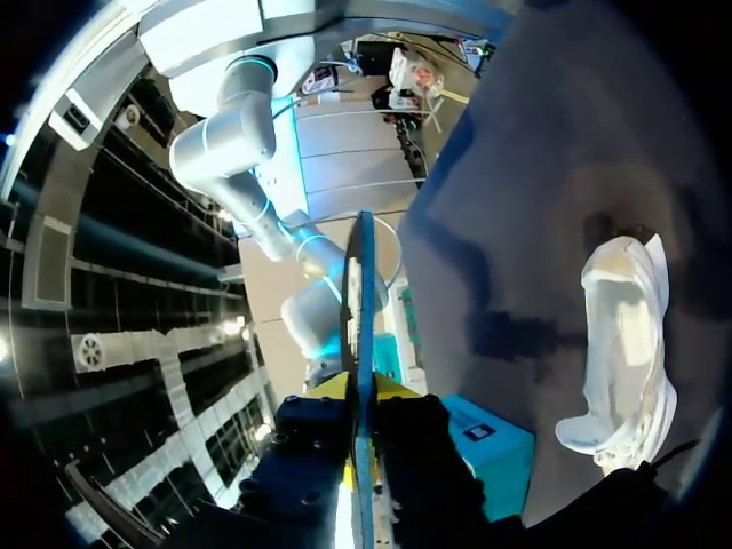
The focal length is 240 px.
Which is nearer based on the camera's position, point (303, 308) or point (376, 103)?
point (303, 308)

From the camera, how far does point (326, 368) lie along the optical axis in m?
0.307

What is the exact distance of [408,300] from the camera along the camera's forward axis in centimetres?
179.9

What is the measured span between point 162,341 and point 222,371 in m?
2.339

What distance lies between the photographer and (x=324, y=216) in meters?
2.126

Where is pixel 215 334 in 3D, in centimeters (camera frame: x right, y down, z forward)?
(-399.3, 146.2, 551.6)

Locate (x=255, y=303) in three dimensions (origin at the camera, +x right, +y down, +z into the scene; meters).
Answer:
(-1.002, 0.217, 2.072)

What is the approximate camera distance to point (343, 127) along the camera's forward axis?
7.655ft

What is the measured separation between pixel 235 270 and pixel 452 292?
671.7 cm

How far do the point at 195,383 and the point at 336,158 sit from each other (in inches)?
213.60

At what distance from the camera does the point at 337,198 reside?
219.9 cm

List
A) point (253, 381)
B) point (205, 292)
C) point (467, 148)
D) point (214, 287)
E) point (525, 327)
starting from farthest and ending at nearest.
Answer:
point (253, 381) → point (214, 287) → point (205, 292) → point (467, 148) → point (525, 327)

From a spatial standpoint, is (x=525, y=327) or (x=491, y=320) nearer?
(x=525, y=327)

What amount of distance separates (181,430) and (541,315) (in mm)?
5702

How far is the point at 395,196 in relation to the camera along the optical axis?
230.3 centimetres

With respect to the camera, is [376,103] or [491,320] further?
[376,103]

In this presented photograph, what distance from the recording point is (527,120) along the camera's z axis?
9.23 inches

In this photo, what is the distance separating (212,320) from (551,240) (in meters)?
6.932

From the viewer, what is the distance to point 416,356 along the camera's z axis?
1.681 metres

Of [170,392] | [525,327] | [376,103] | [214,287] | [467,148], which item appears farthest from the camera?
[214,287]

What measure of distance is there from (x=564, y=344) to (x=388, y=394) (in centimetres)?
33.1

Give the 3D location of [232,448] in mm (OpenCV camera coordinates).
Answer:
(-3533, 4539, 4610)

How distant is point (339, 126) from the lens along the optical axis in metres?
2.325
